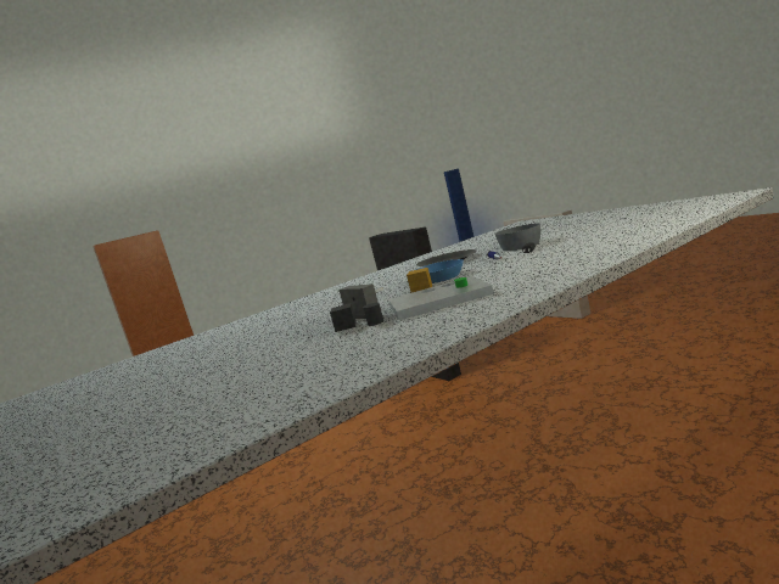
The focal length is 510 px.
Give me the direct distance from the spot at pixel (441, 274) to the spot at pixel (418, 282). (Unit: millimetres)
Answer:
82 mm
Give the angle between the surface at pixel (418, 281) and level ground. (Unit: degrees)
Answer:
90°
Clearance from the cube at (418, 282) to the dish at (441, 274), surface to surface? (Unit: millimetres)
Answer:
14 mm
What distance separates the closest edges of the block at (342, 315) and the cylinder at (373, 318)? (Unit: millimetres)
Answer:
25 mm
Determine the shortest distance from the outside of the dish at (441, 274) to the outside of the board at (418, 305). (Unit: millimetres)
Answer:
115 mm
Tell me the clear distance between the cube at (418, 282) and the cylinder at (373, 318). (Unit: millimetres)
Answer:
191 mm
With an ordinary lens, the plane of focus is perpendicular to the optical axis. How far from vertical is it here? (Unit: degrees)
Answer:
10°
